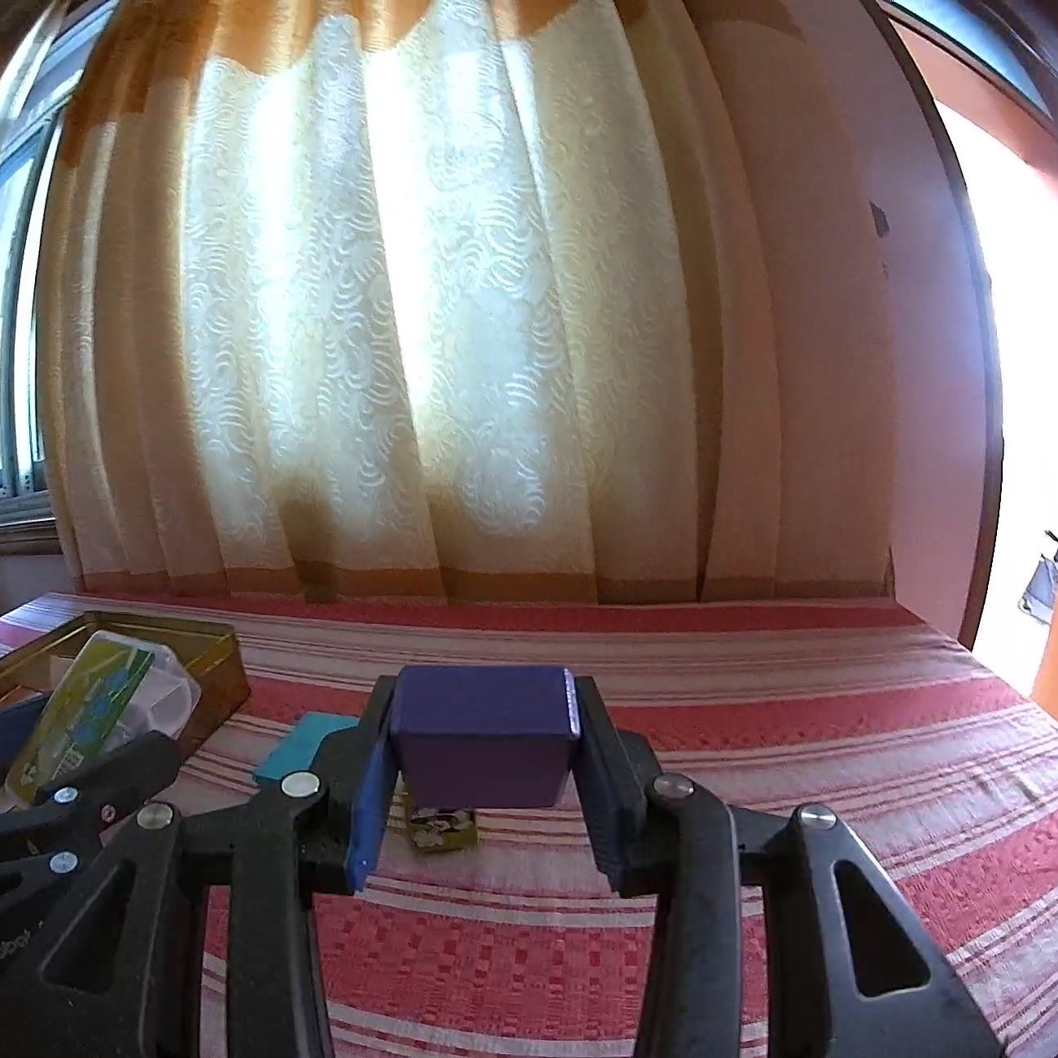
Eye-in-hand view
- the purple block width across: 3.8 centimetres
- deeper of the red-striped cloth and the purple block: The red-striped cloth
